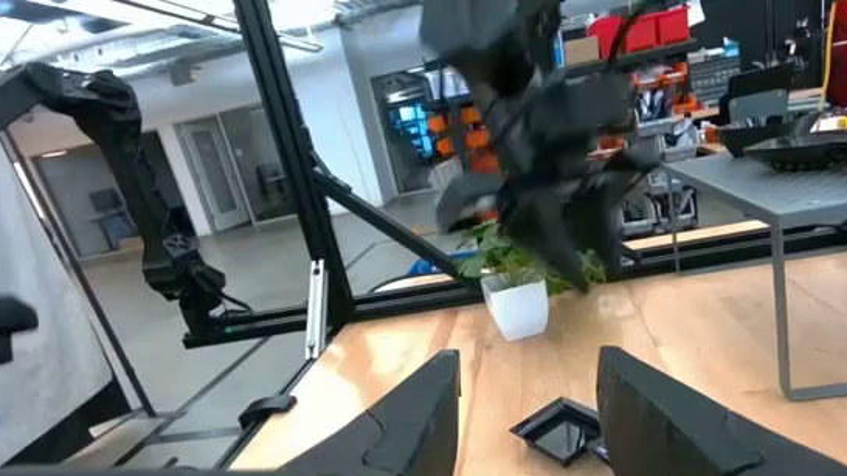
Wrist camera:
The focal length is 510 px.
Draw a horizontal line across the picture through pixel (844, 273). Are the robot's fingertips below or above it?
Below
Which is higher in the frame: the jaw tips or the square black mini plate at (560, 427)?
The jaw tips
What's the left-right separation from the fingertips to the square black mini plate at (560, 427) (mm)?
58 millimetres right
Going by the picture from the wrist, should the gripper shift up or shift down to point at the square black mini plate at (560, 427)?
Down
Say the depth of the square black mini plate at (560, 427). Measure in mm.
410 millimetres
